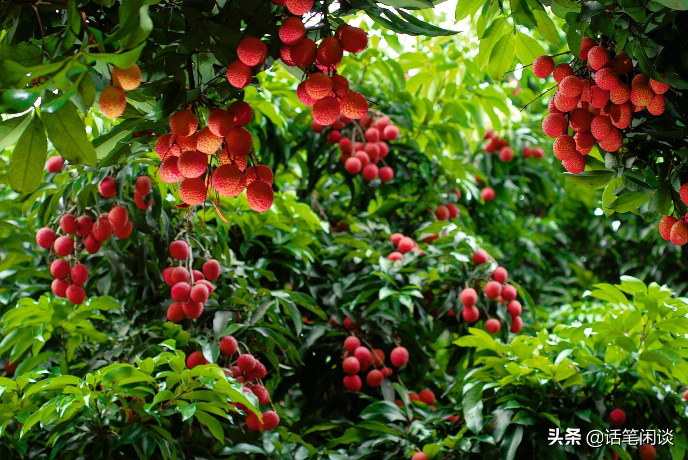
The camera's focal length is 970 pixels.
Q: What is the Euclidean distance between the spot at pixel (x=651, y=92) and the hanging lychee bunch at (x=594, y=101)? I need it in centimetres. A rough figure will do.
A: About 8 cm, straight-line.
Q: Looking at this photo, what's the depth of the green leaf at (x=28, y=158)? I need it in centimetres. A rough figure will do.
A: Estimated at 118 cm.
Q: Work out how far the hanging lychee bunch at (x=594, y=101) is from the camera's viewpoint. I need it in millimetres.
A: It's roughly 1344 mm from the lens.
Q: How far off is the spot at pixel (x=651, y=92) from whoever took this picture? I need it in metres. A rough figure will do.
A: 1.33 m or so.
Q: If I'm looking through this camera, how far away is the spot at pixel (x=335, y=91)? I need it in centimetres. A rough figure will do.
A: Its depth is about 127 cm.
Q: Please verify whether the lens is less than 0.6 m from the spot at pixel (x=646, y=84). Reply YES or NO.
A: NO
